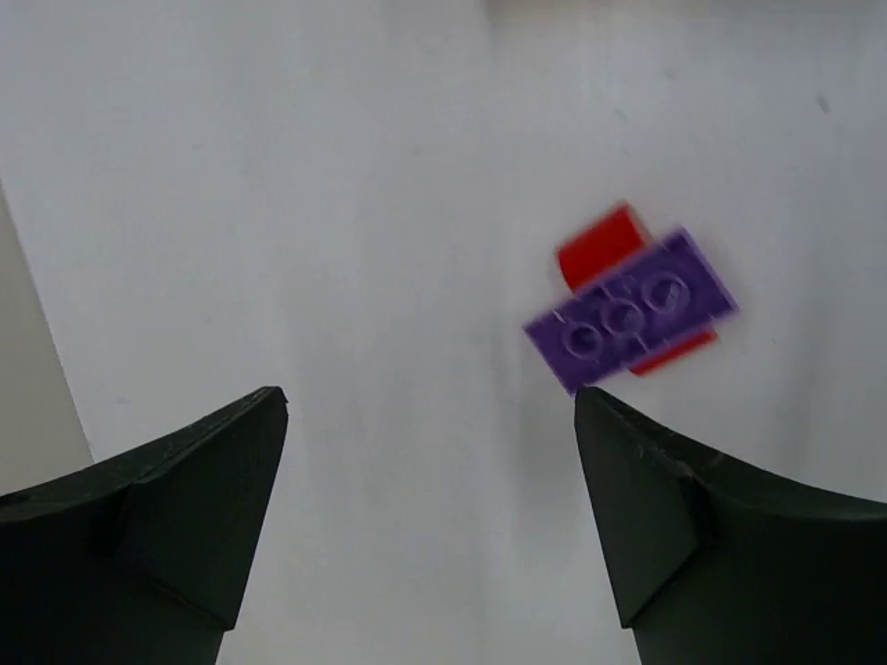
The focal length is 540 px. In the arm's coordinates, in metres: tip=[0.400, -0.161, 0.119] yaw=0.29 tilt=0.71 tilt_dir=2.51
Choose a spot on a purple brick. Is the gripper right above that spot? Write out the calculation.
Purple brick: pixel (663, 294)
Where the gripper would land: (539, 307)
Gap right in the image ≈ 0.052 m
Gap up in the image ≈ 0.021 m
Image right, in the arm's axes = (cos(yaw), sin(yaw)) = (cos(0.29), sin(0.29)) = (0.958, 0.286)
Image up, in the arm's axes = (-sin(yaw), cos(yaw)) = (-0.286, 0.958)
Move = gap right × image right + gap up × image up = 0.052 × (0.958, 0.286) + 0.021 × (-0.286, 0.958) = (0.044, 0.035) m
Goal = tip + move = (0.400, -0.161) + (0.044, 0.035) = (0.444, -0.126) m
Distance to move = √(0.044² + 0.035²) = 0.056 m
Lined up (within 0.02 m)? 0.056 ≥ 0.02, so no
